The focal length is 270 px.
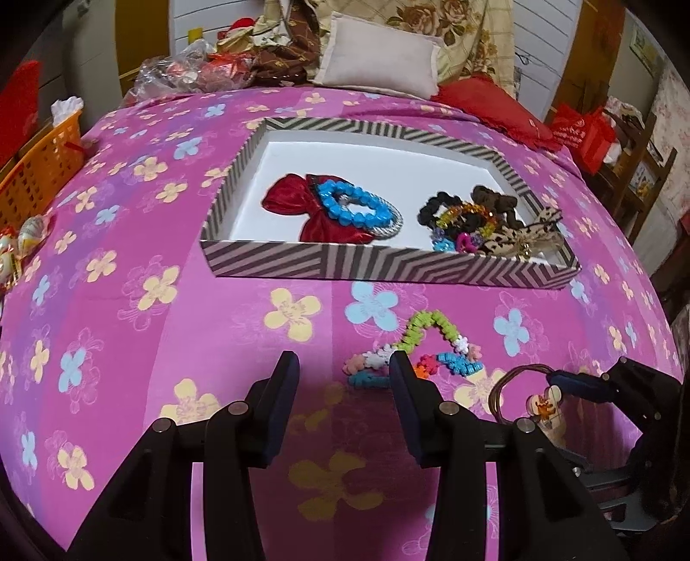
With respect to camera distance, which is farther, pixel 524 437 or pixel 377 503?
pixel 377 503

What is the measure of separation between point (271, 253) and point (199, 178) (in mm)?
178

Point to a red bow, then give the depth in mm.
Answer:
(293, 196), 208 mm

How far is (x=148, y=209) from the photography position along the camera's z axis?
20.8cm

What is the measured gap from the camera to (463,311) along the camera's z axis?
0.179m

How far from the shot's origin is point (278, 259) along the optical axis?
0.514ft

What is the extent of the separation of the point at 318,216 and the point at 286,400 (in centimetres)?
13.7

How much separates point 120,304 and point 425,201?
288 millimetres

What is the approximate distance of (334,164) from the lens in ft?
0.877

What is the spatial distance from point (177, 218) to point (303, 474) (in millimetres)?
227

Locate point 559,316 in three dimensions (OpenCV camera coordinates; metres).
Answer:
(0.200, 0.025, 0.188)

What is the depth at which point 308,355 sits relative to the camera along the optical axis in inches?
5.85

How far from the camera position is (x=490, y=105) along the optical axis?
1.709 feet

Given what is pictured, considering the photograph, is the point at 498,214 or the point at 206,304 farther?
the point at 498,214

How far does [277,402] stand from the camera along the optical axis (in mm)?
83

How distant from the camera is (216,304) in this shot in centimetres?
16.0

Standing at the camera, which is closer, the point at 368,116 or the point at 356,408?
the point at 356,408

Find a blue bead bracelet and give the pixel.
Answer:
(349,205)

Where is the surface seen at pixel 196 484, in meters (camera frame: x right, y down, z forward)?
(-0.080, 0.104, 0.096)
